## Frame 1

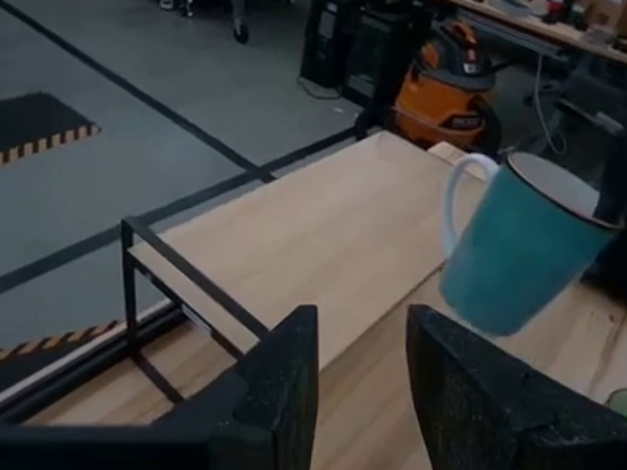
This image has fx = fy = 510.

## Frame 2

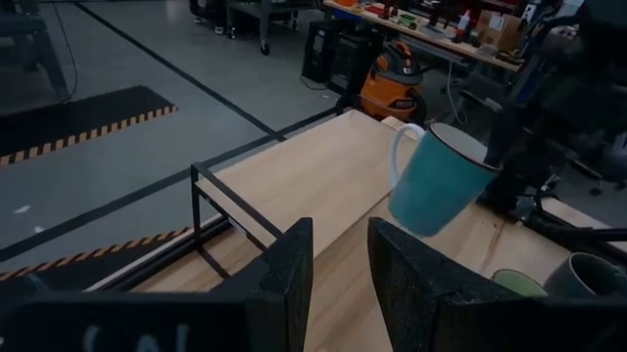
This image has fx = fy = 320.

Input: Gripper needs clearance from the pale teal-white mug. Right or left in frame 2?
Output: Left.
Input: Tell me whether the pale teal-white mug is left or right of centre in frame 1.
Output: Right.
